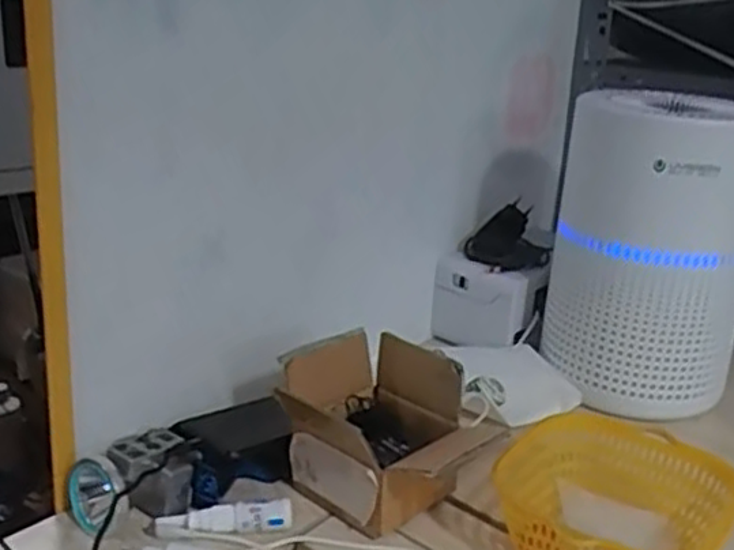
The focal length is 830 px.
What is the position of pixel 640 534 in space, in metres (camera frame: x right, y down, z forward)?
(0.223, 0.211, 0.674)

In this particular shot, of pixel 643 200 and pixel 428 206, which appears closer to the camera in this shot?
pixel 643 200

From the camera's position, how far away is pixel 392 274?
3.372ft

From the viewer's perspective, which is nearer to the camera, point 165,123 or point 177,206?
point 165,123

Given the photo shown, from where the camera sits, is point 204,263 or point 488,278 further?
point 488,278

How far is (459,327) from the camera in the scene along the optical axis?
95.9 centimetres

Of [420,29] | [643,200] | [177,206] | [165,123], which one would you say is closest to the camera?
[165,123]

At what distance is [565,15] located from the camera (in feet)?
3.76

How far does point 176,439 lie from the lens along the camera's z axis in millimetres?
636

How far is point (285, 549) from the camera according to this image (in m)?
0.61

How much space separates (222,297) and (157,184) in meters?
0.22

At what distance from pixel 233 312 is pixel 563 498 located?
0.39m

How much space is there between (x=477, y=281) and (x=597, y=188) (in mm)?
186

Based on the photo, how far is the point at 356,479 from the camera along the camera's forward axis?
619mm

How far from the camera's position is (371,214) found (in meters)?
0.97

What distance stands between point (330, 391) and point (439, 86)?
443 mm

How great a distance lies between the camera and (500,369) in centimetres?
88.4

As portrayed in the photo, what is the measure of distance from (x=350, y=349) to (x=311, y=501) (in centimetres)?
13.1

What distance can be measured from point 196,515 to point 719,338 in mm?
569

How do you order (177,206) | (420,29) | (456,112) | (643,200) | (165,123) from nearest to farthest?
(165,123)
(177,206)
(643,200)
(420,29)
(456,112)

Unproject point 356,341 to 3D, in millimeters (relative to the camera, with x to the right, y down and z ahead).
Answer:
(-9, 57, 712)

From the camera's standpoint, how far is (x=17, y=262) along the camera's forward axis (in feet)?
6.93

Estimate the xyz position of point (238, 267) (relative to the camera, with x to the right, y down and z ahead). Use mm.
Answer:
(-130, -8, 842)
